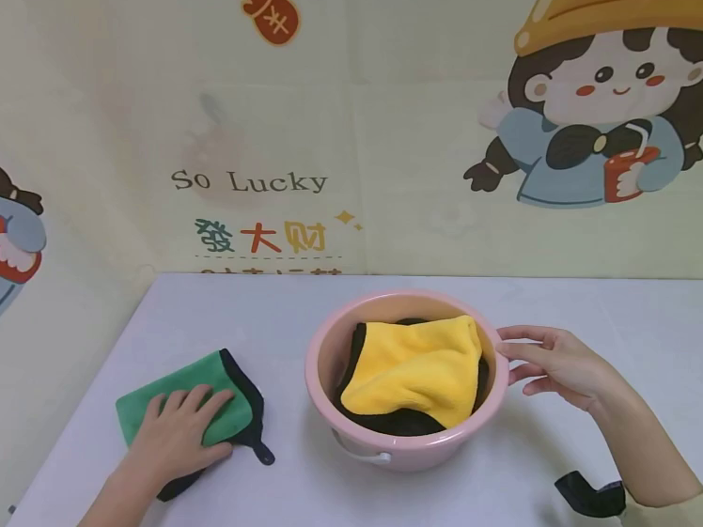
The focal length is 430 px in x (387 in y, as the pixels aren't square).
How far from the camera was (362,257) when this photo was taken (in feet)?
2.274

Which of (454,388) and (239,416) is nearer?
(454,388)

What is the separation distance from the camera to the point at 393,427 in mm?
461

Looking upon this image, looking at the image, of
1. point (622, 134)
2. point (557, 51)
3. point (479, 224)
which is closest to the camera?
point (557, 51)

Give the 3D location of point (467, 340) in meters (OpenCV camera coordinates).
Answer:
(0.115, 0.086, 0.421)

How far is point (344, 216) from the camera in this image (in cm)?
63.3

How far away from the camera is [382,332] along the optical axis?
0.476 meters

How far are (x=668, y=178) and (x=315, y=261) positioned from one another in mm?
510

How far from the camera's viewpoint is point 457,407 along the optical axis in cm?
40.2

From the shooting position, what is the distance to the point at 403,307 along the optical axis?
47.8 cm

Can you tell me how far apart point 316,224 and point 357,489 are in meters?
0.392

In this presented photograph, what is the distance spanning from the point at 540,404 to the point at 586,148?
1.150 feet

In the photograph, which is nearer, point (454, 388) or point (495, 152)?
point (454, 388)

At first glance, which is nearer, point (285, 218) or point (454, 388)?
point (454, 388)

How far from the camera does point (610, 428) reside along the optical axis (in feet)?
1.129

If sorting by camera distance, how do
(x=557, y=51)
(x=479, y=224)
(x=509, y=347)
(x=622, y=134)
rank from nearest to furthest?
(x=509, y=347) < (x=557, y=51) < (x=622, y=134) < (x=479, y=224)

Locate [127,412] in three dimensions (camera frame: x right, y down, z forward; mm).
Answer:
(-274, 204, 549)

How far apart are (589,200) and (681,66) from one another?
0.602ft

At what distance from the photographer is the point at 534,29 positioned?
17.17 inches

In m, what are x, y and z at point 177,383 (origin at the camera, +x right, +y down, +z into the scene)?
(-0.221, 0.171, 0.566)

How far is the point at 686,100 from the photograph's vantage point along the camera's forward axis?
47.0cm

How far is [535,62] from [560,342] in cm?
32.5

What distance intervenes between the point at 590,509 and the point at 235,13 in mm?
613
